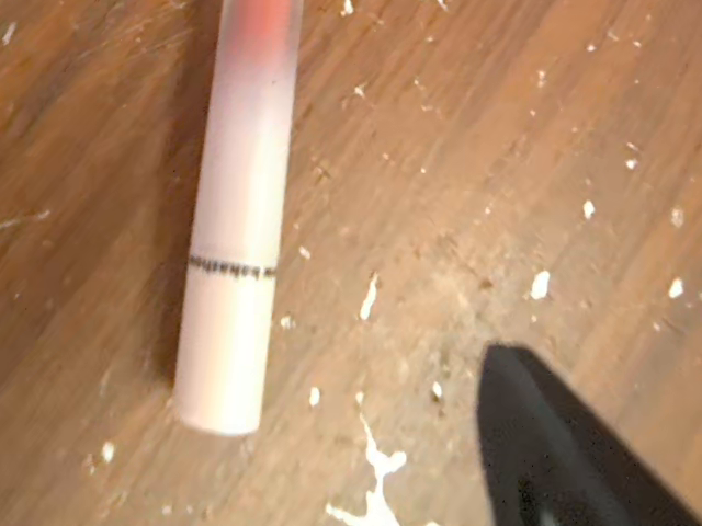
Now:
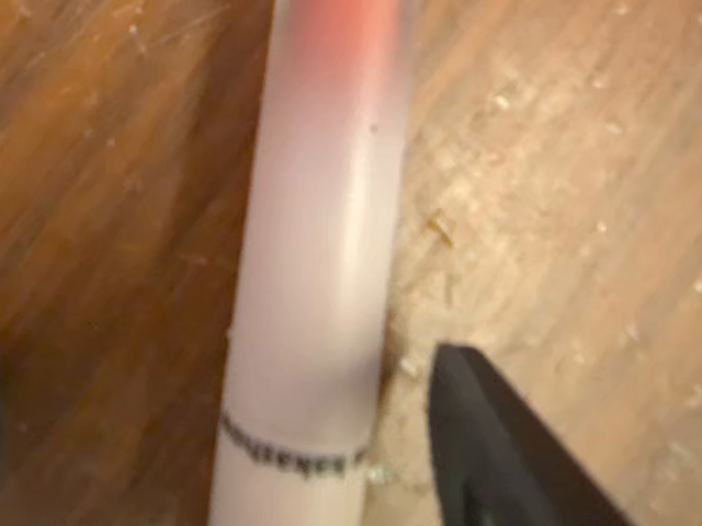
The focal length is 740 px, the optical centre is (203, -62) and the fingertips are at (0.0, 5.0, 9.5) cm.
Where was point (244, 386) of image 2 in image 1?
[201, 233]
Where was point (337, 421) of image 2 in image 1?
[253, 247]
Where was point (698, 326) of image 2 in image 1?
[488, 236]
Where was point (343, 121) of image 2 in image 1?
[257, 80]
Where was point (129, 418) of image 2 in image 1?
[133, 277]
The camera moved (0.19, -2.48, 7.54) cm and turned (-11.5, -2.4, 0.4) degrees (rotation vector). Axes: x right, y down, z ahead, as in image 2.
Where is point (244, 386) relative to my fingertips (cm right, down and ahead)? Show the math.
In image 1: (201, 233)
Lens distortion: small
Corrected for the turn = (201, 233) rotated by (11.5, 2.4, -0.4) degrees = (233, 72)
Parallax in y = 72 - 386 = -314 px
Pixels from centre = 72 - (-62) = 134 px
Depth = (focal length * move down - pixels from centre * move ahead) / parallax = (740 * (-2.48) - 134 * 7.54) / (-314) = (-1835.2 - 1010.36) / (-314) = -2845.56 / (-314) = 9.1 cm
Right of the camera ~ 0.5 cm
Down from the camera ~ 5.1 cm
Offset = (right, down, depth) - fingertips = (0.5, 5.1, 9.1) - (0.0, 5.0, 9.5) = (0.5, 0.1, -0.4) cm
Between the fingers? yes
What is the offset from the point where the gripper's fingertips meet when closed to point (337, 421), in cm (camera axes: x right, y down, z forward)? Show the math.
In image 1: (253, 247)
Lens distortion: small
Corrected for the turn = (253, 247) rotated by (11.5, 2.4, -0.4) degrees = (282, 84)
Parallax in y = 84 - 421 = -337 px
Pixels from centre = 84 - (-62) = 146 px
Depth = (focal length * move down - pixels from centre * move ahead) / parallax = (740 * (-2.48) - 146 * 7.54) / (-337) = (-1835.2 - 1100.84) / (-337) = -2936.04 / (-337) = 8.7 cm
Right of the camera ~ 1.6 cm
Down from the camera ~ 5.3 cm
Offset = (right, down, depth) - fingertips = (1.6, 5.3, 8.7) - (0.0, 5.0, 9.5) = (1.6, 0.3, -0.8) cm
Between the fingers? yes
